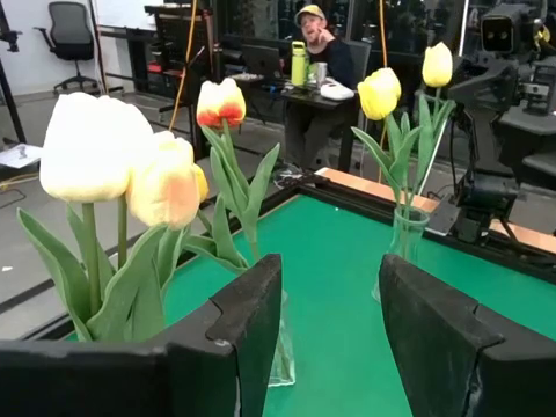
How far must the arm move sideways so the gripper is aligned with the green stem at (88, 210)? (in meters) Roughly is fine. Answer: Left 0.10 m
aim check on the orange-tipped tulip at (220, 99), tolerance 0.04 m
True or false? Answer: False
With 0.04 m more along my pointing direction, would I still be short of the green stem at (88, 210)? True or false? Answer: True
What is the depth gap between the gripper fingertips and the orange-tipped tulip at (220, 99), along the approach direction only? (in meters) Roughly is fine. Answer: 0.24 m
